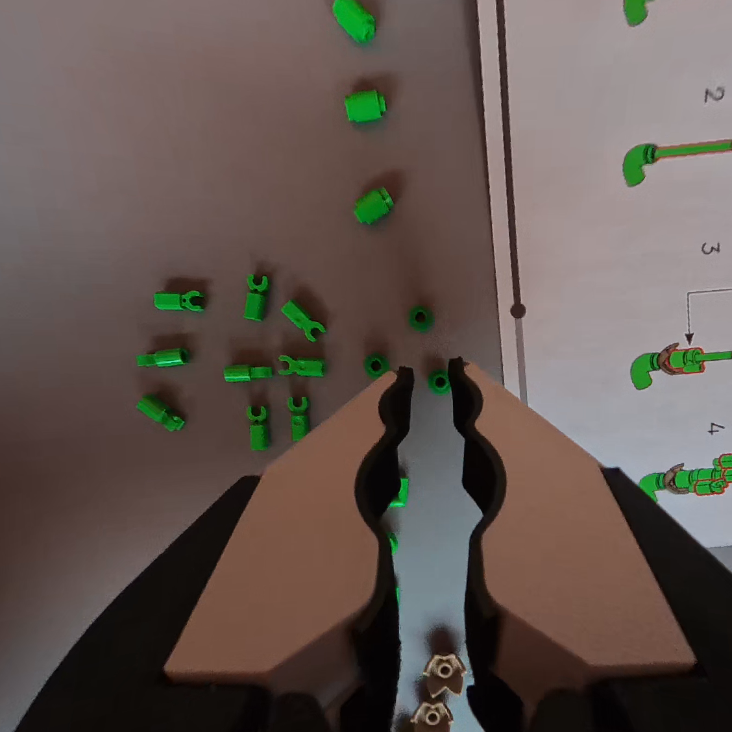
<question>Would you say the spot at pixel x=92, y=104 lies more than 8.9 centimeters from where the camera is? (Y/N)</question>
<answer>Y</answer>
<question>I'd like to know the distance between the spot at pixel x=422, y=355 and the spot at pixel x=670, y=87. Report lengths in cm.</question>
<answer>They're about 10.8 centimeters apart.</answer>
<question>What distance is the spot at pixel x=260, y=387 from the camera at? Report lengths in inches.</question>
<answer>6.9 inches.</answer>
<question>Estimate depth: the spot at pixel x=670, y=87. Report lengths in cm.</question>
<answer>I'd say 15.3 centimeters.</answer>
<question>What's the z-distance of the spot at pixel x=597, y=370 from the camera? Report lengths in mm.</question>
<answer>I'd estimate 160 millimeters.</answer>
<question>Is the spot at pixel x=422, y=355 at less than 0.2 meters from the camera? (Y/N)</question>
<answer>Y</answer>
